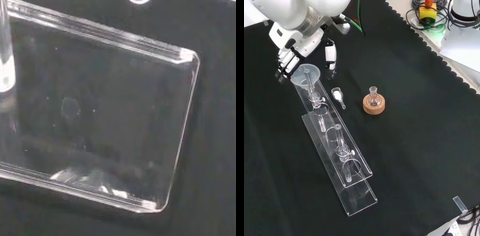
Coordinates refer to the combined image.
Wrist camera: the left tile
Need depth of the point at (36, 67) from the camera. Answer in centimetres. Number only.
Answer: 35.5
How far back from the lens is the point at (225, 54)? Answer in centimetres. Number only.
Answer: 37.3
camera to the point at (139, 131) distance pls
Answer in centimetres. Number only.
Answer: 34.7
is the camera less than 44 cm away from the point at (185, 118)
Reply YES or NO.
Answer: YES
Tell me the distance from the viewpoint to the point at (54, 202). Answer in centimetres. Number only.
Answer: 32.7
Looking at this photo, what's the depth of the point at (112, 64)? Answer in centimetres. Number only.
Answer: 36.1
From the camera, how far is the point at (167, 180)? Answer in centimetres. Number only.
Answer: 33.8
